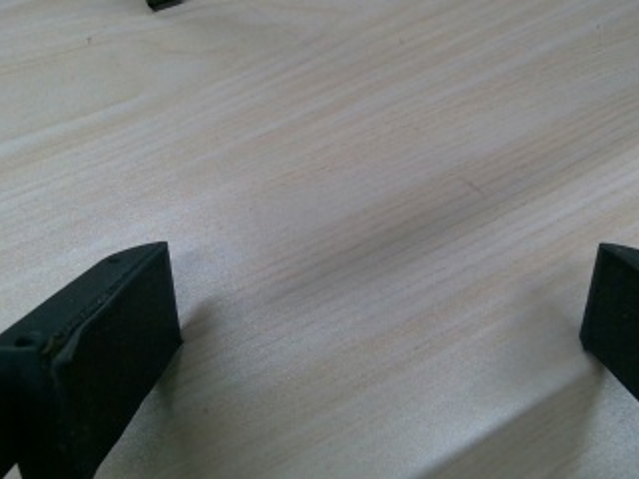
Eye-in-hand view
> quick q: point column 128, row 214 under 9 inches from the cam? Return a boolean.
True
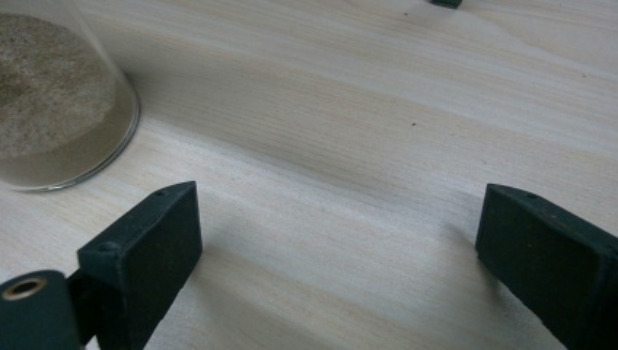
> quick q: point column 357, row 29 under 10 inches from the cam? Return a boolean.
True
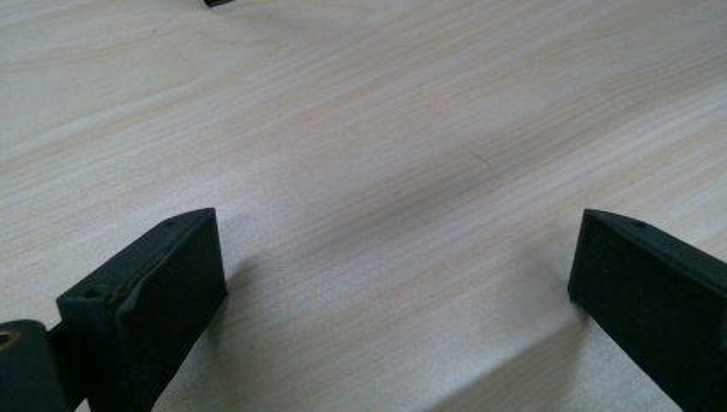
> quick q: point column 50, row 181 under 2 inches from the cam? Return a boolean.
False
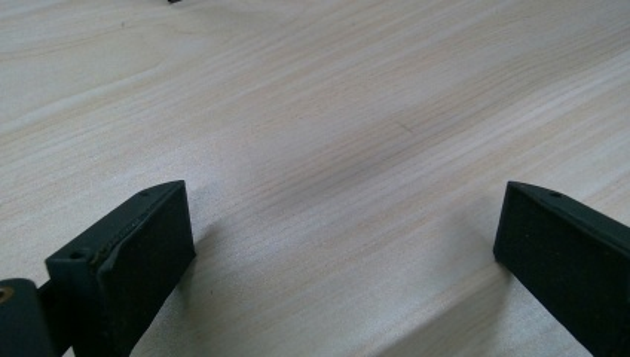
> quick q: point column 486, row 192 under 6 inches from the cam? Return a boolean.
True
